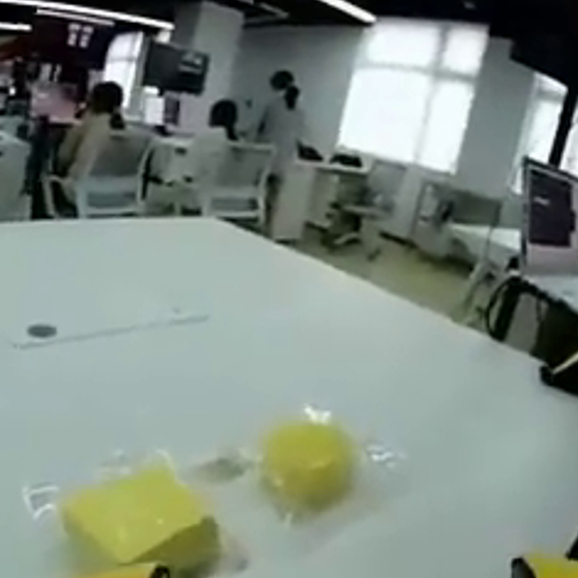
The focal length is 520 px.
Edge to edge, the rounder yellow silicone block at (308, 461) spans 84 mm.
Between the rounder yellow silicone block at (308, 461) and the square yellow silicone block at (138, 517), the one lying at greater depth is the rounder yellow silicone block.
